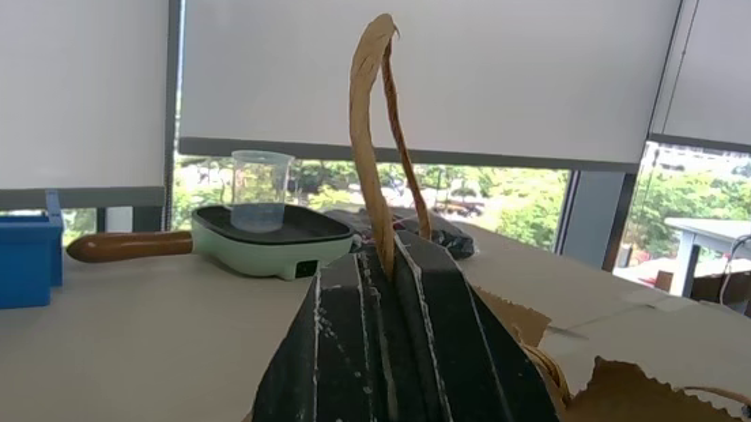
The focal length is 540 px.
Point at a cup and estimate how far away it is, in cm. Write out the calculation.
Location: (260, 181)
Edge pixels: (233, 190), (285, 192)
Span in pixels = √((285 - 233)² + (192 - 190)²) = 52 px
True span ≈ 6.4 cm
Depth = focal length · true span / span in pixels = 540 · 6.4 / 52 = 66.5 cm
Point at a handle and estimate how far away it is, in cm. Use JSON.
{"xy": [99, 248], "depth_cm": 56.6}
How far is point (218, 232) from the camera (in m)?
0.603
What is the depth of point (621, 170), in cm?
123.0
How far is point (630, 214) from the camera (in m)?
1.278
